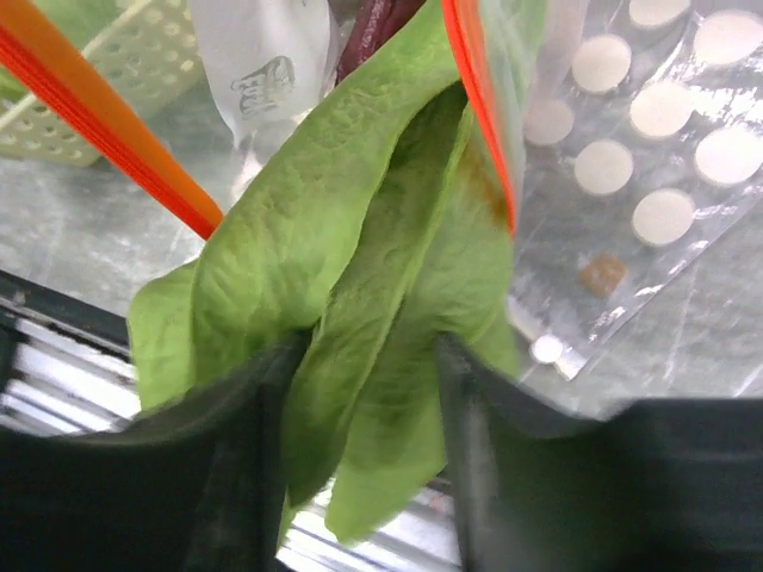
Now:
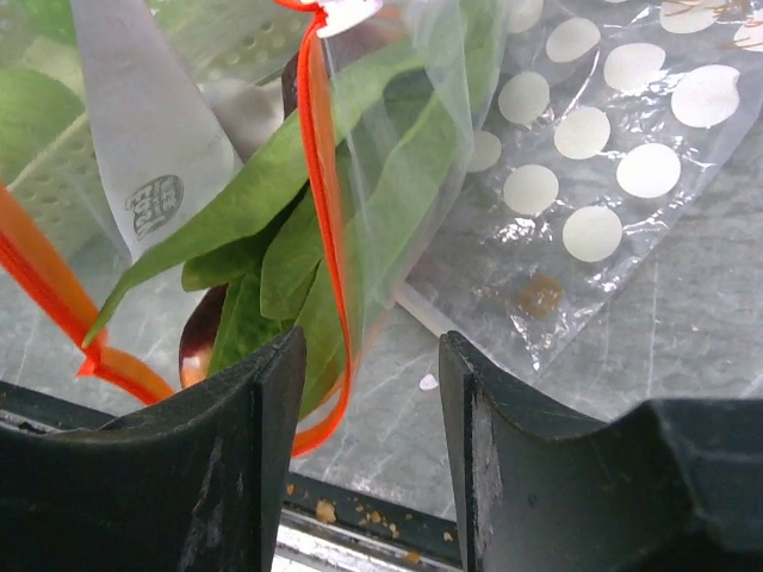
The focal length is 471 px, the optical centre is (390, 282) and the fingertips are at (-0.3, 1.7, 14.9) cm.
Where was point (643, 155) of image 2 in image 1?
[723, 138]
